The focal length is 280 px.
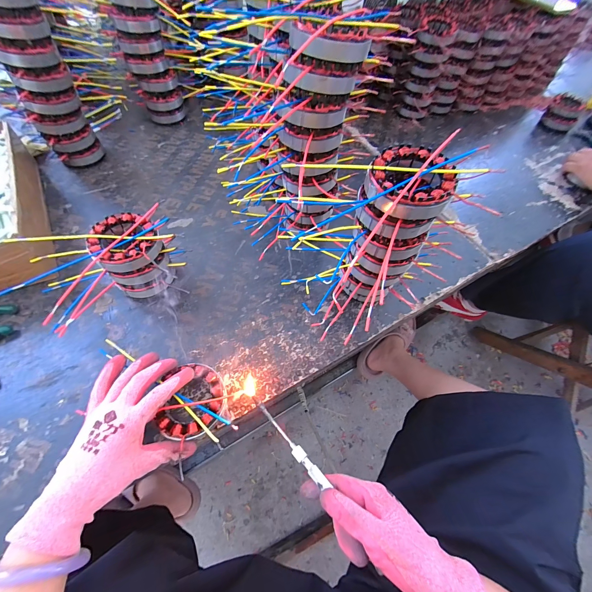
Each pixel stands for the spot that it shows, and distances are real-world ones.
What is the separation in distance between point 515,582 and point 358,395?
58.8 centimetres

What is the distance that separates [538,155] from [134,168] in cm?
98.0

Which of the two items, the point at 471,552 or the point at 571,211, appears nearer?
the point at 471,552

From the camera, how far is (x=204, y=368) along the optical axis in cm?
35.7

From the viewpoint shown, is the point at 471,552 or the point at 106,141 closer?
the point at 471,552

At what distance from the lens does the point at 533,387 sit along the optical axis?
36.92 inches

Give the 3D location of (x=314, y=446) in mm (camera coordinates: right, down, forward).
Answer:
(56, 462, 848)

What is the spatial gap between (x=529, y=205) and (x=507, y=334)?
64.7 cm

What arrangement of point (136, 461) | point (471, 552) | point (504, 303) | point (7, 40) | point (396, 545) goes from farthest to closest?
point (504, 303)
point (7, 40)
point (471, 552)
point (136, 461)
point (396, 545)

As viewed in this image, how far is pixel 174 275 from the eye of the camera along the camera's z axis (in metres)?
0.45

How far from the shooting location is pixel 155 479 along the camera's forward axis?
22.50 inches

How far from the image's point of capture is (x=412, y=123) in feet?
2.45

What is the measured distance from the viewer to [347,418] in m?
0.87

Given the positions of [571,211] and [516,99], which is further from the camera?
[516,99]

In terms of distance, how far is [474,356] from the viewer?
991 mm

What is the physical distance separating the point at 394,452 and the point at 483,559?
20.8 cm

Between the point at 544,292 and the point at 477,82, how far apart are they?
59.1cm

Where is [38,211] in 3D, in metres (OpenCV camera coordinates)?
(-0.420, -0.138, 0.449)

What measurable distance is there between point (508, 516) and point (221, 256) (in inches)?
22.12

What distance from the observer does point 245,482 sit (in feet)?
2.55

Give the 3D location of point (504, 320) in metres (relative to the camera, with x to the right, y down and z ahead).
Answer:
(0.795, 0.092, 1.051)

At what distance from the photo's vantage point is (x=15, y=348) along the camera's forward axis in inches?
14.66

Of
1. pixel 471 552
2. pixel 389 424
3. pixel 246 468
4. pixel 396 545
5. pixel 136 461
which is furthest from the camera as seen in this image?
pixel 389 424
